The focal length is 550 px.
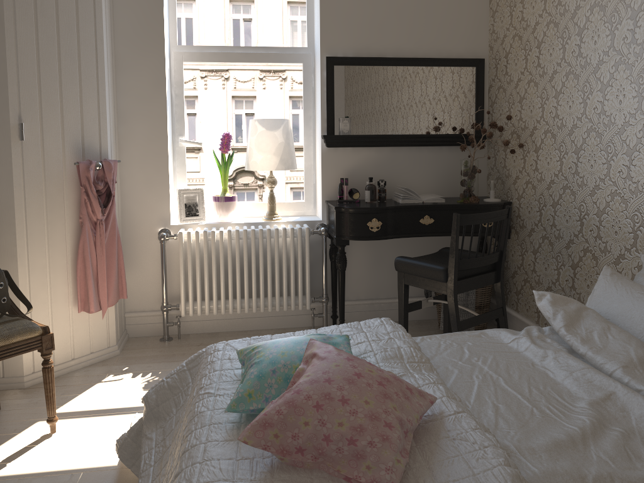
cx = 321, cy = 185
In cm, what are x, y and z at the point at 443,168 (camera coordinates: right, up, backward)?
(81, 12, -368)

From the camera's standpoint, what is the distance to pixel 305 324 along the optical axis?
361 cm

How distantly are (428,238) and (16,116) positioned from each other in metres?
2.51

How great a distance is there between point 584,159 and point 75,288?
2683 millimetres

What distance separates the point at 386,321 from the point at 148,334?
78.5 inches

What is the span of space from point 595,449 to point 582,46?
1.99 meters

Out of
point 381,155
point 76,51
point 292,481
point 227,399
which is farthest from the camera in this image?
point 381,155

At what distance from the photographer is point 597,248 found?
2596mm

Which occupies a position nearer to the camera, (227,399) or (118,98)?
(227,399)

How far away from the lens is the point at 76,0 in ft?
9.53

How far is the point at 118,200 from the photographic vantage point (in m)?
3.32

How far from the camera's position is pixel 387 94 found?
11.7 ft

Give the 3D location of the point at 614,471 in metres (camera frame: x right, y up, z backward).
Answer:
(0.62, -0.61, -1.18)

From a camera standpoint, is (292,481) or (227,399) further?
(227,399)

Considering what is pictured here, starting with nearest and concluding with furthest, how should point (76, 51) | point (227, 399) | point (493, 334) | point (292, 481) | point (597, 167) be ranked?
point (292, 481), point (227, 399), point (493, 334), point (597, 167), point (76, 51)

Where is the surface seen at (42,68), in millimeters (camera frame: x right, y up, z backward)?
(-1396, 583, -2772)

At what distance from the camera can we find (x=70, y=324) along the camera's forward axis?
2.95 m

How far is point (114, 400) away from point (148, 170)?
1.36 m

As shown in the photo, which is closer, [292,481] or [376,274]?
[292,481]

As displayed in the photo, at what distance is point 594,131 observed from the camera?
2.60 meters

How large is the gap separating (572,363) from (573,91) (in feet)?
5.06

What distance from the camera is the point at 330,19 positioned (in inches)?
138

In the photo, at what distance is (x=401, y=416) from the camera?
4.02ft
